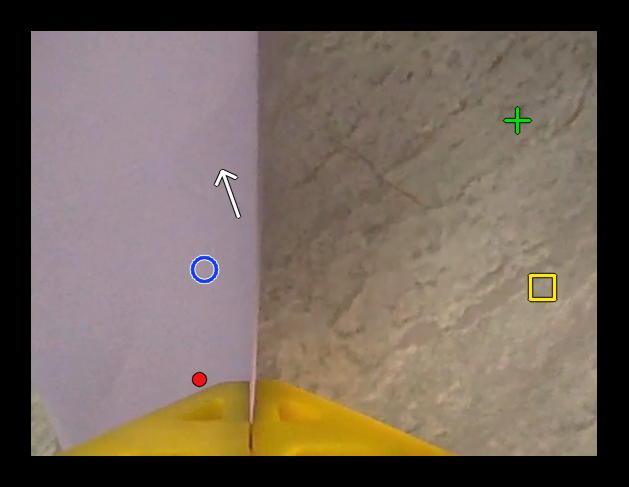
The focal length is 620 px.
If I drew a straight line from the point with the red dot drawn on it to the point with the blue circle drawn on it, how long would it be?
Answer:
20 millimetres.
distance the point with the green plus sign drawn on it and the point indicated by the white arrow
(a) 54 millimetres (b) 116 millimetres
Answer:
a
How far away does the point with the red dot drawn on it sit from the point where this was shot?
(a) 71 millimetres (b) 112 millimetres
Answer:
b
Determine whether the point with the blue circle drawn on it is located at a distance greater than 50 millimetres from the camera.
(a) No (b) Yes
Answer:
b
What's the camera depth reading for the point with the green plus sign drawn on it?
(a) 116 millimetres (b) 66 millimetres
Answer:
a
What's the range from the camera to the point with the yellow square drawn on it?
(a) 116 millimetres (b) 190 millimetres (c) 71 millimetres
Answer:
a
